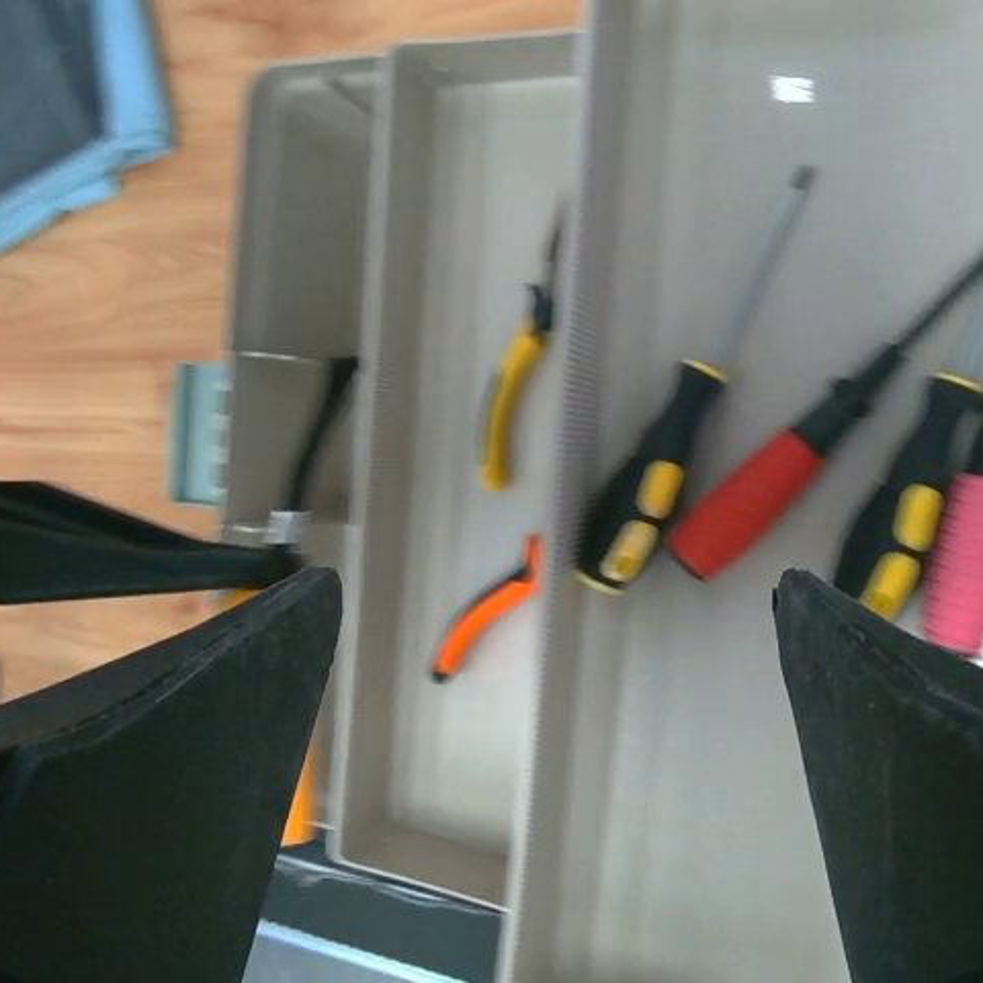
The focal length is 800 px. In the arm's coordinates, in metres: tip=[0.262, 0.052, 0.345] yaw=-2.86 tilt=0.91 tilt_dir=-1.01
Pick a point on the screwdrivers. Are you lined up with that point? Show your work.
Screwdrivers: at (760, 494)
Where the gripper would land if lowered vertically: (690, 543)
Offset right in the picture ≈ 0.022 m
Offset up in the picture ≈ 0.015 m
Picture right, in the arm's axes = (cos(yaw), sin(yaw)) = (cos(-2.86), sin(-2.86)) = (-0.961, -0.278)
Picture up, in the arm's axes = (-sin(yaw), cos(yaw)) = (0.278, -0.961)
Move = offset right × picture right + offset up × picture up = 0.022 × (-0.961, -0.278) + 0.015 × (0.278, -0.961) = (-0.017, -0.021) m
Target = tip + move = (0.262, 0.052) + (-0.017, -0.021) = (0.245, 0.031) m
Length of the move = √((-0.017)² + (-0.021)²) = 0.027 m
Lined up (within 0.02 m)? 0.027 ≥ 0.02, so no
